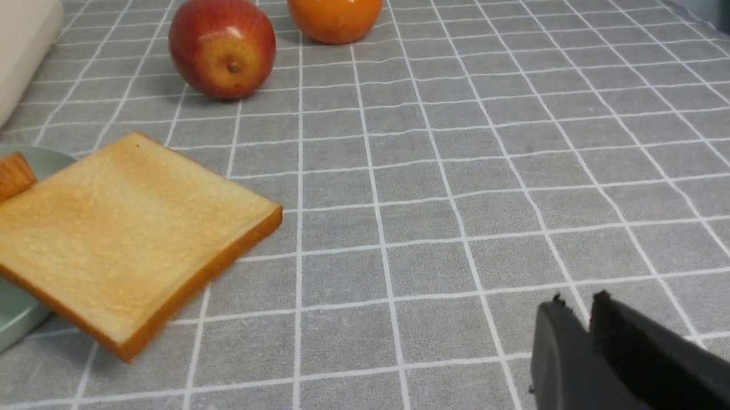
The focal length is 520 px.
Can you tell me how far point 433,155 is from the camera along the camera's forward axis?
14.24 inches

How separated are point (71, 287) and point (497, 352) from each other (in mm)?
198

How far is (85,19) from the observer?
0.56 m

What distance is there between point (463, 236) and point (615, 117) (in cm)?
18.1

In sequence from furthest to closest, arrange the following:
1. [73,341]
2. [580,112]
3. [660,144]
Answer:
[580,112], [660,144], [73,341]

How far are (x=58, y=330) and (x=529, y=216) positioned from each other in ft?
0.86

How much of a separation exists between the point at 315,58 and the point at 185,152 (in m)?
0.17

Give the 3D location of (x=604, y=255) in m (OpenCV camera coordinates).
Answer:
(0.127, 0.023, 0.289)

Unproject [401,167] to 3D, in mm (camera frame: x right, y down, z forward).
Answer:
(17, -32, 353)

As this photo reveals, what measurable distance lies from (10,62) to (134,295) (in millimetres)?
260

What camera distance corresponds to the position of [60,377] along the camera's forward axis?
240mm

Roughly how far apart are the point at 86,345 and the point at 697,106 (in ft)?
1.45

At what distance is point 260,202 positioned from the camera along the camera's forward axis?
300 millimetres

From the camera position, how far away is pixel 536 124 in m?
0.39

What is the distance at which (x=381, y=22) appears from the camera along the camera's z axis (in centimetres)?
53.5

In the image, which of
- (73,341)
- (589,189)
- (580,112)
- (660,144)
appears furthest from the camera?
(580,112)

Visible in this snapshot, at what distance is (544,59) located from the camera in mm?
466

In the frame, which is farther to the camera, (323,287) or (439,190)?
(439,190)

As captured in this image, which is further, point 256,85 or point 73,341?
point 256,85

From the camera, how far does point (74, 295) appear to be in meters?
0.23

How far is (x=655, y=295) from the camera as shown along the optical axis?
26.8 cm

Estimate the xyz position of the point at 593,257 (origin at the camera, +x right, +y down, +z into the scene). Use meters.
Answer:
(0.121, 0.024, 0.288)
